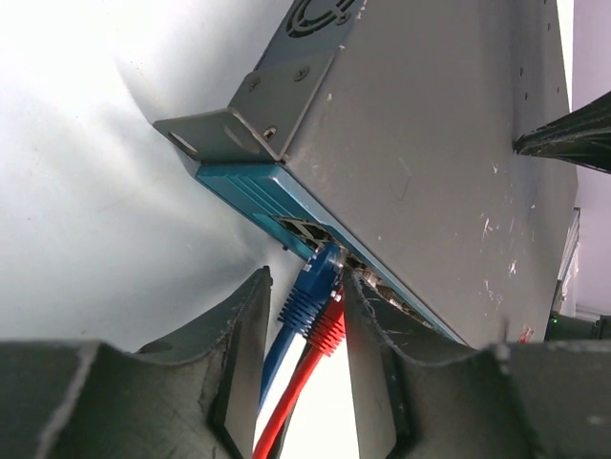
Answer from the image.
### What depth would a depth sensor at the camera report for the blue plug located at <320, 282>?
~14.5 centimetres

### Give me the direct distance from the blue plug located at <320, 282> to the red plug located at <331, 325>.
~2.4 centimetres

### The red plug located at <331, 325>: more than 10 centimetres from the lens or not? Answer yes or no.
yes

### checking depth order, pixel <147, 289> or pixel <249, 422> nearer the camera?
pixel <249, 422>

